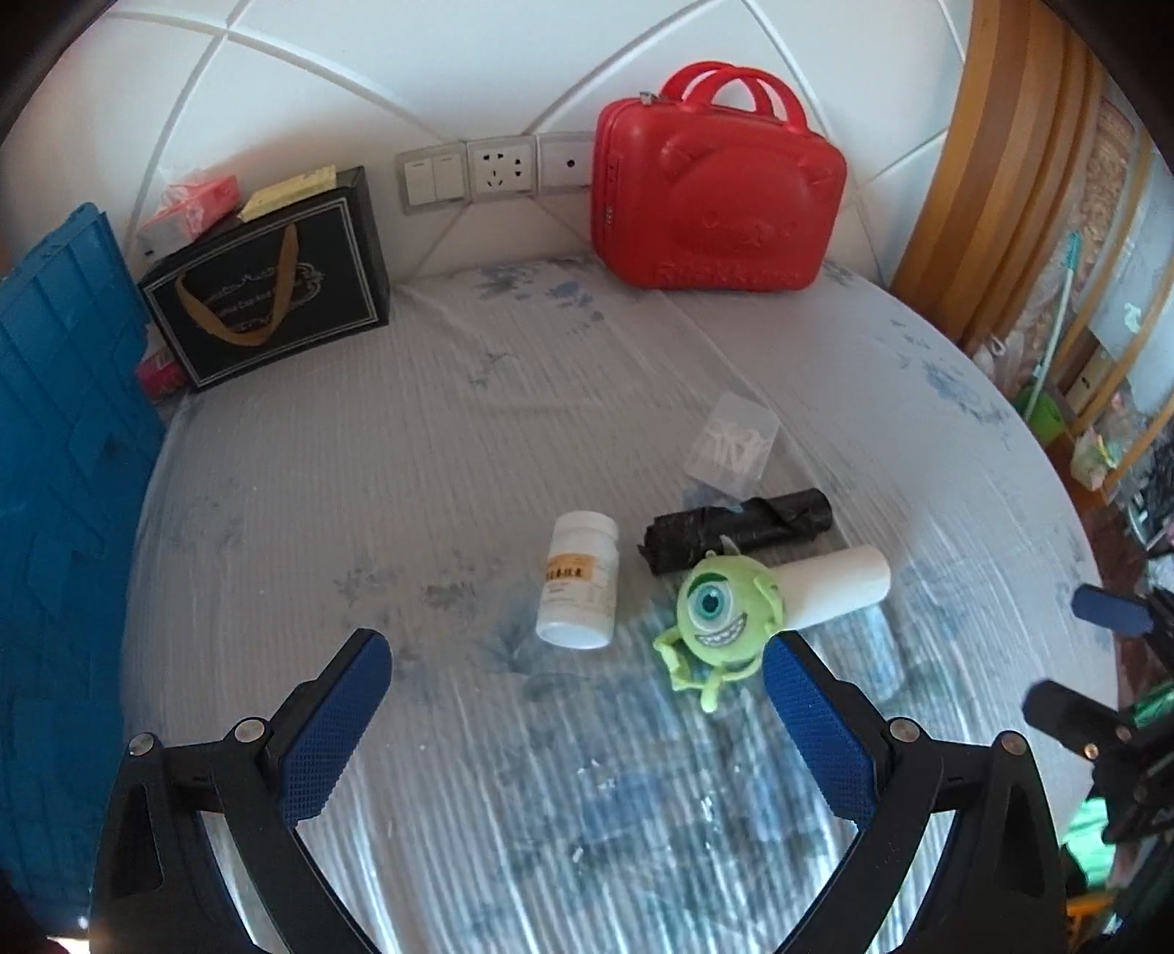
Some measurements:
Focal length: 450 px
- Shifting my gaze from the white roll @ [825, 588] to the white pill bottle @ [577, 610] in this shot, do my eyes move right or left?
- Left
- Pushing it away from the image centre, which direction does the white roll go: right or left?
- Right
